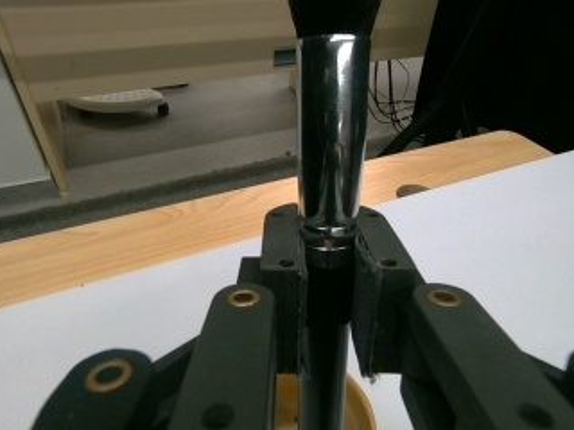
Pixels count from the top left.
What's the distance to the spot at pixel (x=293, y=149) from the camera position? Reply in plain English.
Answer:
The spot at pixel (x=293, y=149) is at a depth of 64 in.
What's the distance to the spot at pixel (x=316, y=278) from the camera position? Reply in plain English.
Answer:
The spot at pixel (x=316, y=278) is at a depth of 4 in.
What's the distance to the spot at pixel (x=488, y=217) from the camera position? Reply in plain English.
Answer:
The spot at pixel (x=488, y=217) is at a depth of 15 in.
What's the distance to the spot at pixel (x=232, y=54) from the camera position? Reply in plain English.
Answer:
The spot at pixel (x=232, y=54) is at a depth of 52 in.
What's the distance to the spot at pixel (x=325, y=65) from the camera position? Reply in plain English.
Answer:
The spot at pixel (x=325, y=65) is at a depth of 3 in.
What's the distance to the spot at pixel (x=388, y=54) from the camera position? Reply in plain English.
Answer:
The spot at pixel (x=388, y=54) is at a depth of 61 in.
